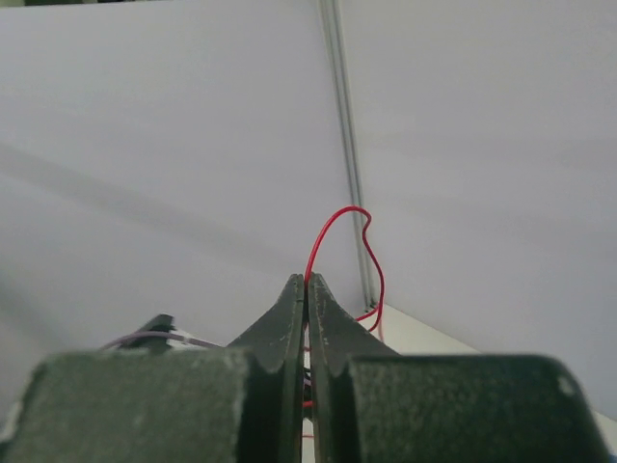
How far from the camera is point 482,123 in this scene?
2.465 feet

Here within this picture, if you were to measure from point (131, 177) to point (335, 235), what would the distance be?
1.952 feet

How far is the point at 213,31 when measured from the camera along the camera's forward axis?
2.628 feet

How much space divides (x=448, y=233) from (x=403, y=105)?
32.9 cm

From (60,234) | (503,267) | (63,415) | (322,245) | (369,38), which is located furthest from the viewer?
(322,245)

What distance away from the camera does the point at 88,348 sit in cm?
81.7

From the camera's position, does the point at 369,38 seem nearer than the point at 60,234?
No

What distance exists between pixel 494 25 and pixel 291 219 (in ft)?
2.055

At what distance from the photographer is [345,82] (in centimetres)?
101.6

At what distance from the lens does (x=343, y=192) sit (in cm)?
112.3

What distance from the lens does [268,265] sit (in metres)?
1.035

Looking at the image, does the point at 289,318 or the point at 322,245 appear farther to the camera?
the point at 322,245

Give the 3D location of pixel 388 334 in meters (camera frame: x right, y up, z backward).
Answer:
(0.234, -0.289, -1.111)

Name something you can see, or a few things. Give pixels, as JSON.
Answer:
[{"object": "red cable", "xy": [322, 233]}]

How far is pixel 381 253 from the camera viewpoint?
1.168 m

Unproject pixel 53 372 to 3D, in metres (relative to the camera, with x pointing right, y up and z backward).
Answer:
(-0.023, -0.012, -0.033)

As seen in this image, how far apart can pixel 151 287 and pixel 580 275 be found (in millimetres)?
890

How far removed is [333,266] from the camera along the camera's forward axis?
1.171 metres
